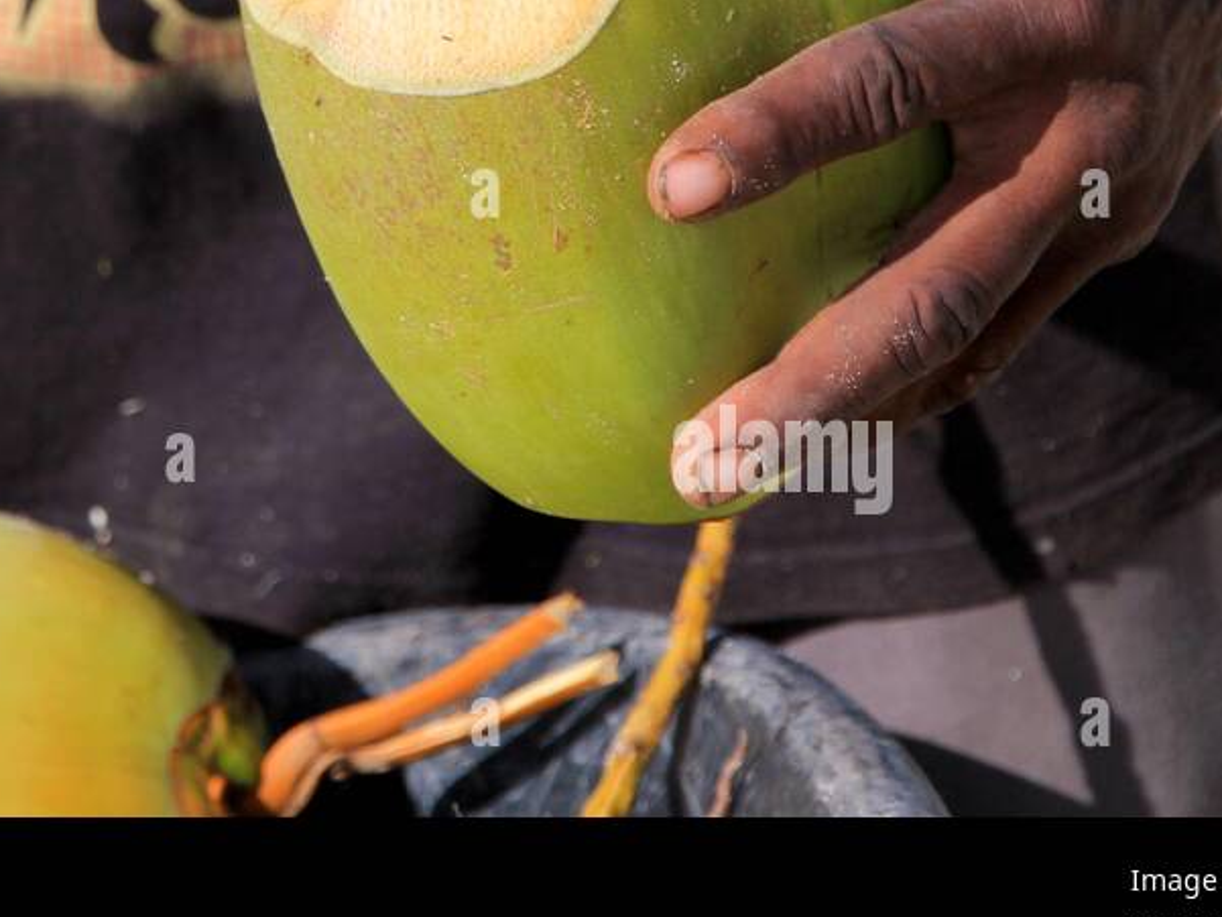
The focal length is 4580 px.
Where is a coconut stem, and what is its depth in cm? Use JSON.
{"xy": [393, 710], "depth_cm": 112.2}
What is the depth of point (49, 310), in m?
1.366
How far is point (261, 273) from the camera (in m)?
1.345
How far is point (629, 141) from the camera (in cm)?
102.0
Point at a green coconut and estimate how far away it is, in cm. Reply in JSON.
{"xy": [572, 33], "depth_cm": 101.6}
